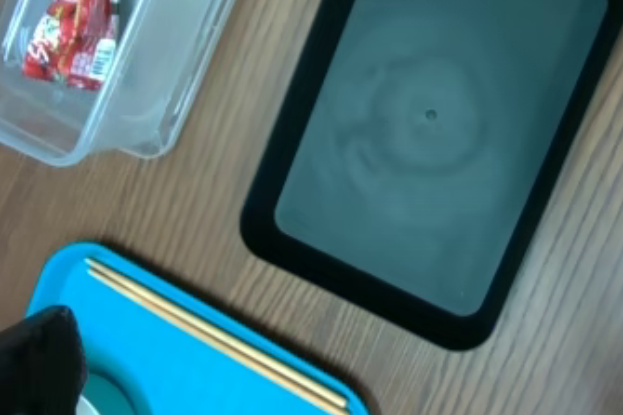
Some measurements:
<question>Looking down the gripper's axis, how far ahead of the tips is the teal tray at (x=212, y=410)?</question>
<answer>About 26.1 cm.</answer>
<question>does the wooden chopstick fall within 70 cm of gripper tips</question>
<answer>Yep</answer>
<question>Could you work out how far sideways the hand needs to shift to line up with the teal tray?</question>
<answer>That's 12.2 cm left.</answer>
